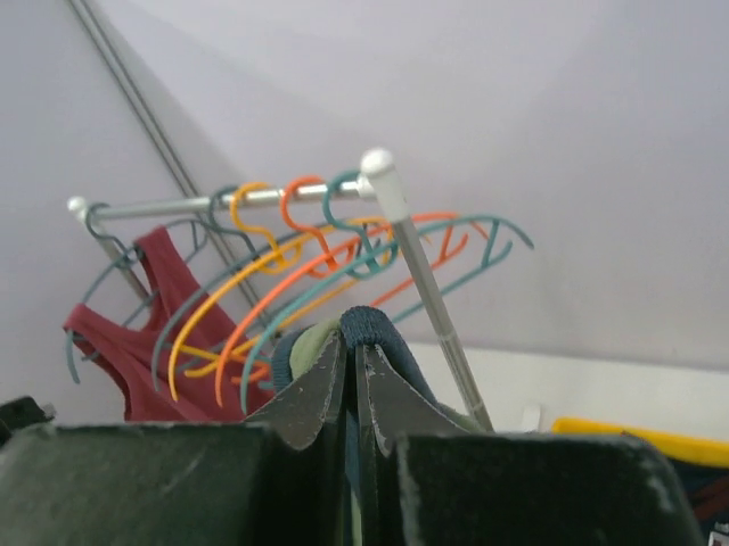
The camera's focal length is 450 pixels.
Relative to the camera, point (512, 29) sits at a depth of 0.563 m.
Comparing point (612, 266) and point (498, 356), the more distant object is point (498, 356).
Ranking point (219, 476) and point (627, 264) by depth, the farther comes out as point (627, 264).
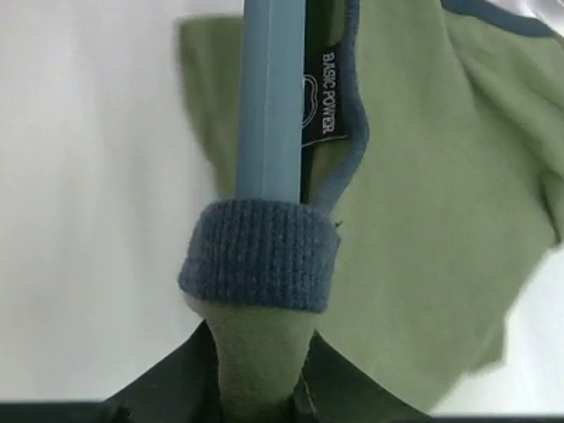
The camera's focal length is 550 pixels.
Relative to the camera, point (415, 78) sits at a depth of 0.333 m.
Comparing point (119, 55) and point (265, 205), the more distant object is point (119, 55).
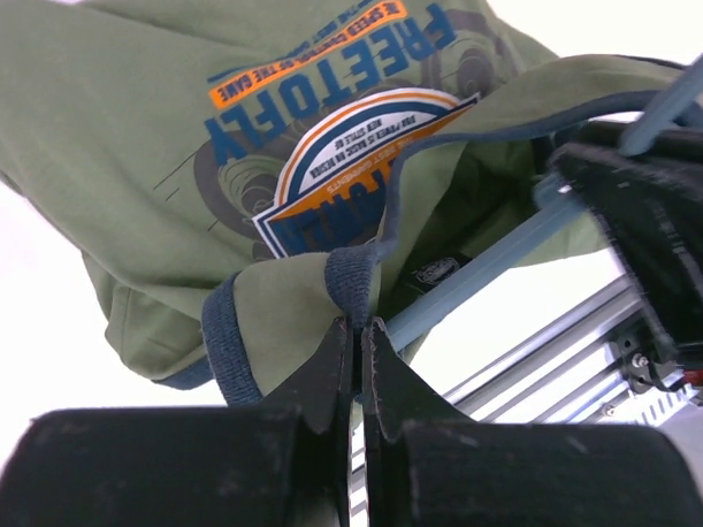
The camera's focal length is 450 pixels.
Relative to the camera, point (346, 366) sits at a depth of 0.100 m.
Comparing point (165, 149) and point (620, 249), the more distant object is point (165, 149).
